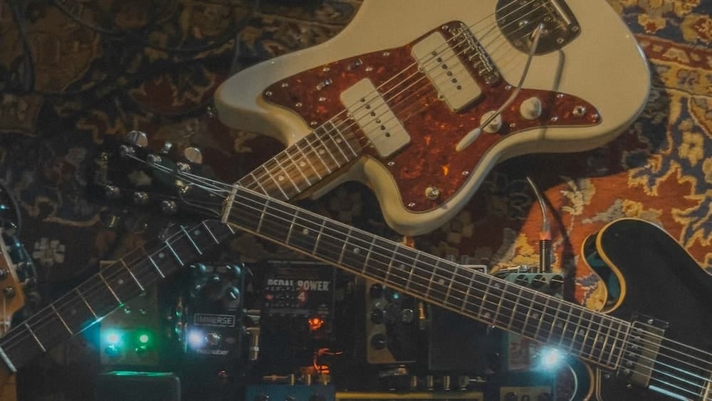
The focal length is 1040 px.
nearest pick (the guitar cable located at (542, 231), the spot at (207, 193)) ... spot at (207, 193)
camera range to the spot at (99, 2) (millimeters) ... 1276
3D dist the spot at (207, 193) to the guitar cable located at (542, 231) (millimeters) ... 414
